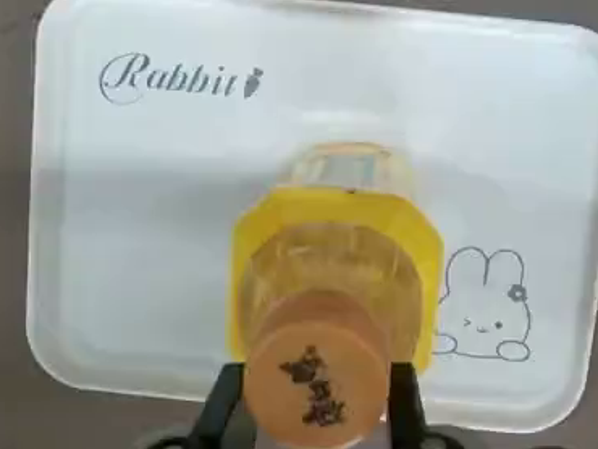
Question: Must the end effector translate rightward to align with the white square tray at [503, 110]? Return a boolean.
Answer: True

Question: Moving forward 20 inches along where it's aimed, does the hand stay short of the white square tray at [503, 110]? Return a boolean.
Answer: False

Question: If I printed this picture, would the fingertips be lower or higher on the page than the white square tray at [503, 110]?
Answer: Lower

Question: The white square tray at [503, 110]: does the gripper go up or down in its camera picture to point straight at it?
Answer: up

